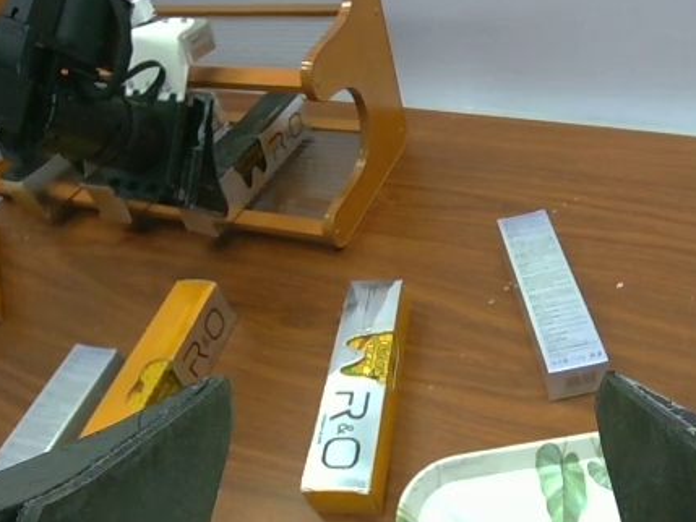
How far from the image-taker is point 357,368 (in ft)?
1.544

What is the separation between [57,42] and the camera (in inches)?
17.82

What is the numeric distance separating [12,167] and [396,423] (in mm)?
530

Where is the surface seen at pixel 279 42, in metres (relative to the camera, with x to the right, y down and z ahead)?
(-0.062, -0.203, 0.622)

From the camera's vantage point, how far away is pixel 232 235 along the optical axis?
68.7cm

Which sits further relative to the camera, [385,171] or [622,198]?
[385,171]

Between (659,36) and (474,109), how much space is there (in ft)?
0.705

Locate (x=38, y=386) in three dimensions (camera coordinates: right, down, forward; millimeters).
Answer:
(-279, 115, 599)

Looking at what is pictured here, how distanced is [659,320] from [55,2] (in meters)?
0.486

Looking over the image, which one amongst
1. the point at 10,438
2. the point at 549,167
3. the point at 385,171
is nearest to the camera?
the point at 10,438

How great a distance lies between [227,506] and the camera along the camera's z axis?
18.20 inches

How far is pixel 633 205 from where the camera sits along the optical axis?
57.5 centimetres

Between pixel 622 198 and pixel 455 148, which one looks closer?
pixel 622 198

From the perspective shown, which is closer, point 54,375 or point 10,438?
point 10,438

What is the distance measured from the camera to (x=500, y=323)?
1.694 ft

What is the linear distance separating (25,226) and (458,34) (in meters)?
0.549

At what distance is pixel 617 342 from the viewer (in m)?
0.474

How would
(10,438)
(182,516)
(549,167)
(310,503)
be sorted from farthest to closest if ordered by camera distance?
(549,167) > (10,438) > (310,503) > (182,516)

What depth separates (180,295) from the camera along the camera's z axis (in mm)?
564

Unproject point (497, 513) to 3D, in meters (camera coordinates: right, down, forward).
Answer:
(0.098, 0.166, 0.401)

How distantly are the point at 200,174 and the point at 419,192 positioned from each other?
0.218 metres

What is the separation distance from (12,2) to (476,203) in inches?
15.90

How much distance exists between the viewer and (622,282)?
1.690 ft
